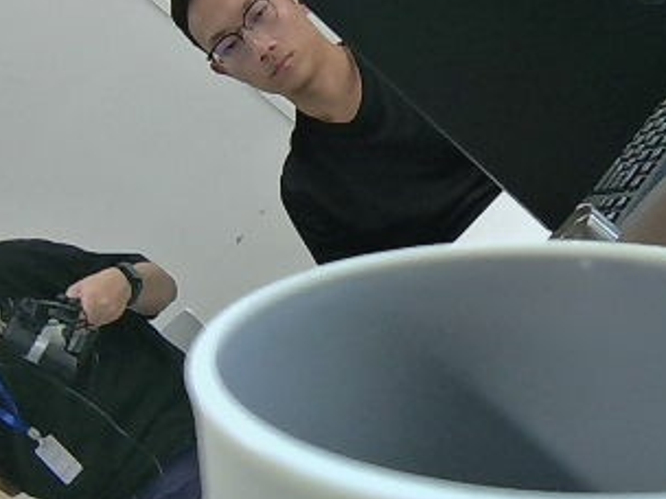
### Is the surface at (233, 471) more in the foreground than the surface at (27, 149)? Return a boolean.
true

### Camera distance of the surface at (99, 130)?
105.2 inches

### Does the surface at (465, 25) fall at a range of less than 60 inches from the camera? Return a boolean.
true

### How much distance lies between the surface at (437, 419) and the surface at (99, 130), point to point?
102.8 inches

### how about the surface at (130, 138), is it farther than 150 inches from the camera
Return a boolean.
false

### How much distance separates the camera from the surface at (437, 419)?
6.1 inches

### how far is it the surface at (496, 82) to the surface at (233, 471)
25.3 inches

